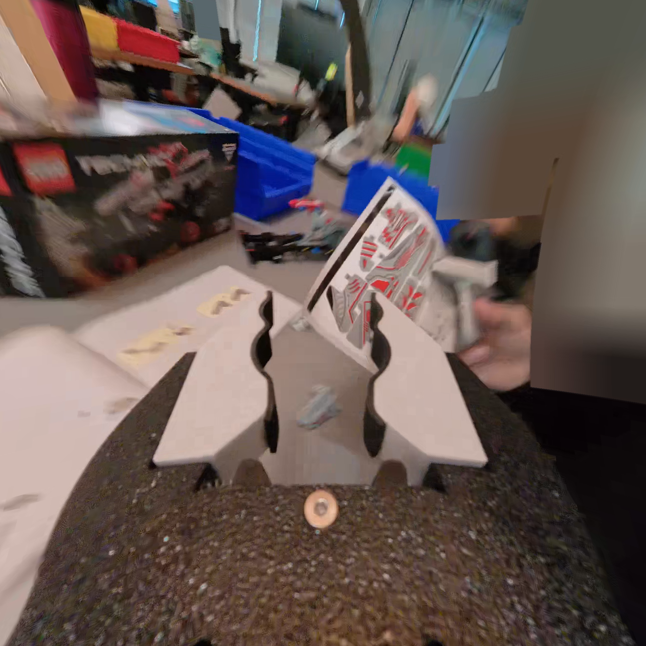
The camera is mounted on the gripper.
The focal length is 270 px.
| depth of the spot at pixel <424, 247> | 18 centimeters |
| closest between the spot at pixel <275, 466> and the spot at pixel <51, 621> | the spot at pixel <51, 621> |
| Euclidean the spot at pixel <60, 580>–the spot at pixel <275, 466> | 18 centimeters |
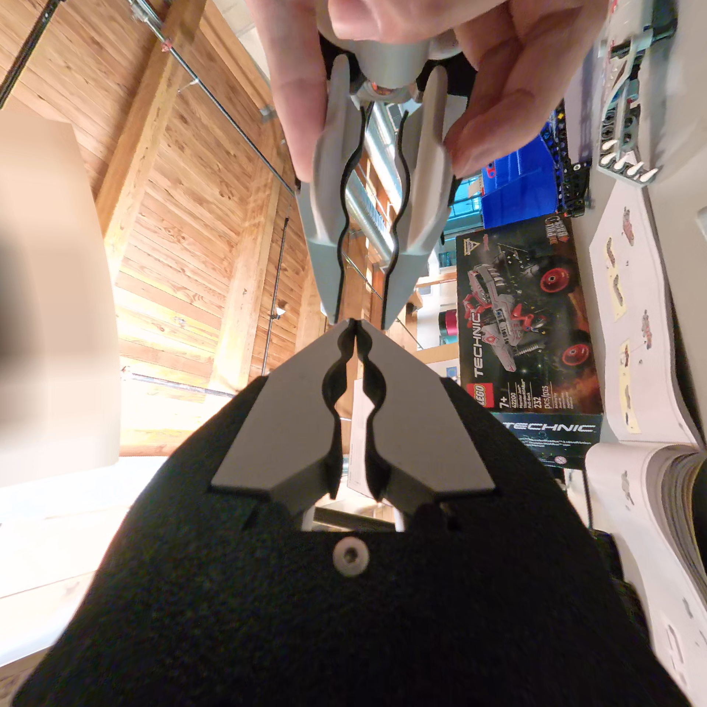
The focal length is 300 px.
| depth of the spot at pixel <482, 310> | 39 centimeters |
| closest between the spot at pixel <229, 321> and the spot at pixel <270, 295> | the spot at pixel <229, 321> |
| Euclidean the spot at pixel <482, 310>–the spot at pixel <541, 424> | 16 centimeters |
